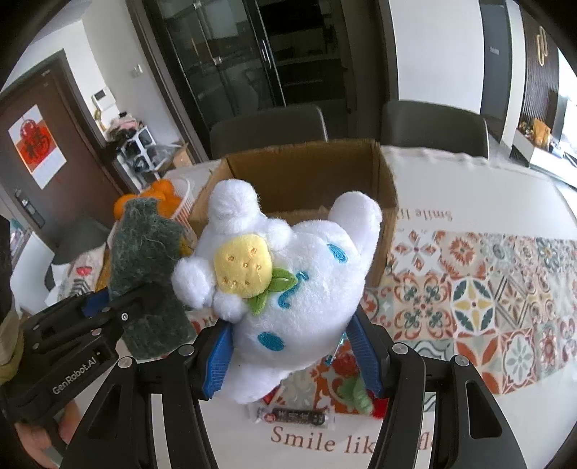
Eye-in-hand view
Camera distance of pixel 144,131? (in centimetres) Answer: 133.3 centimetres
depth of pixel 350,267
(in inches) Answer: 3.7 inches
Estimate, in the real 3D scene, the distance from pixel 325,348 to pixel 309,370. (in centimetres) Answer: 19.6 centimetres
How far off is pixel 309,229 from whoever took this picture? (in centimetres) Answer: 10.0 centimetres
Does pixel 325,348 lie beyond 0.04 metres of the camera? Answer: yes
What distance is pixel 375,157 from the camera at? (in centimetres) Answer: 27.4 centimetres
